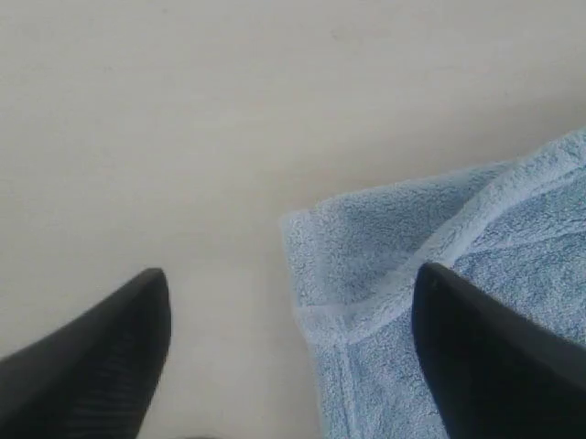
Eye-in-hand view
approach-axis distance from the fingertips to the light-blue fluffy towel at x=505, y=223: 4.9 in.
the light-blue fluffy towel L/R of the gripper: Right.
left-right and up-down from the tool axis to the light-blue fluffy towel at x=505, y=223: 4.5 in right / 1.1 in down.
